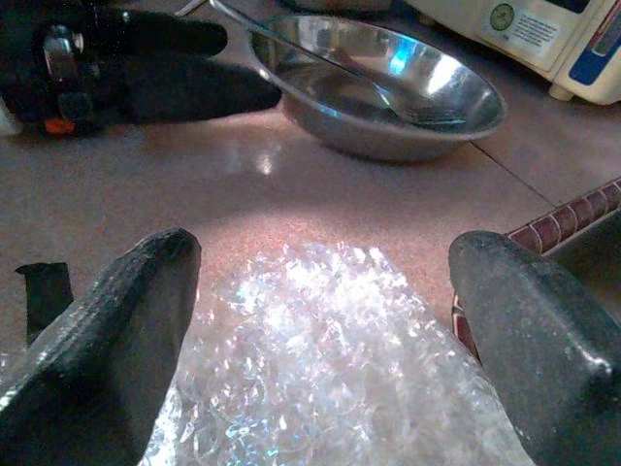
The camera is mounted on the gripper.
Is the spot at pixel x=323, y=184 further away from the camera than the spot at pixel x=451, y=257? yes
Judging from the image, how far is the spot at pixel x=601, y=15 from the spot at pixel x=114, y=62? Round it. 30 cm
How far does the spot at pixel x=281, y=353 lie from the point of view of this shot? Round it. 11 cm
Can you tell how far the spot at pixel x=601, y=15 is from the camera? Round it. 26 cm
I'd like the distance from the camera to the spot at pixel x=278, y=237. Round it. 18 cm
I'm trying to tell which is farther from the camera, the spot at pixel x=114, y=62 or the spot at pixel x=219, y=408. the spot at pixel x=114, y=62
